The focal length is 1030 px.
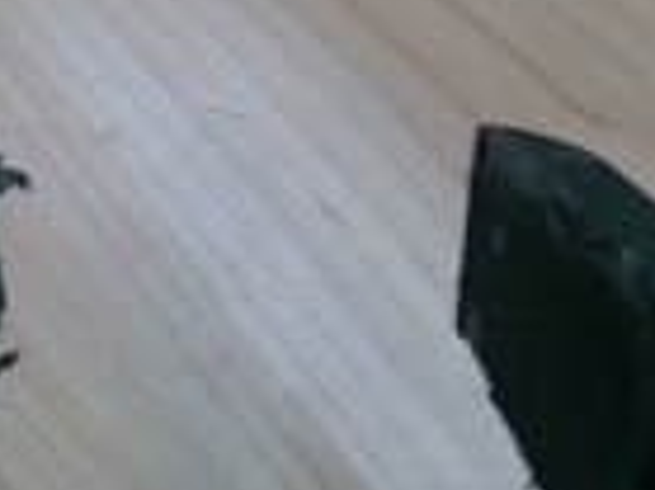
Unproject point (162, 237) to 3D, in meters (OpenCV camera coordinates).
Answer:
(-0.028, -0.001, 0.171)

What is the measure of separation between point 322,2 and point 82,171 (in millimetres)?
56

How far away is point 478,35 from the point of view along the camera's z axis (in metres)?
0.193

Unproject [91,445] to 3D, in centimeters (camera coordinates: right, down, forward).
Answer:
(-3.6, 3.1, 15.7)

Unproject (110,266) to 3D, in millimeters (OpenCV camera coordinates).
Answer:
(-36, 4, 168)

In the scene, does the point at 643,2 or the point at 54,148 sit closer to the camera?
the point at 54,148

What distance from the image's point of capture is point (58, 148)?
6.92 inches

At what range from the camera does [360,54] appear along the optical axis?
0.620 feet

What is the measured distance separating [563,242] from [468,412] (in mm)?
84

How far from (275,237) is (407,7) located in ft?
0.175

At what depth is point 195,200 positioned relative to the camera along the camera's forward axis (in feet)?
0.572

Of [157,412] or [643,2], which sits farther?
[643,2]

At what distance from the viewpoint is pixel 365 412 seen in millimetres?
164

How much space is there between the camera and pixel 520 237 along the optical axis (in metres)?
0.092

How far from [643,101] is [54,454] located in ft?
0.386

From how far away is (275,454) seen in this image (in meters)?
0.159

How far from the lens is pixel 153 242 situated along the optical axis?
0.560ft

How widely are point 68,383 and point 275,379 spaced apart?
3.3cm

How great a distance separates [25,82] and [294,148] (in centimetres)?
5.0

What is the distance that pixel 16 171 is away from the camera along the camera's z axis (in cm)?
17.2
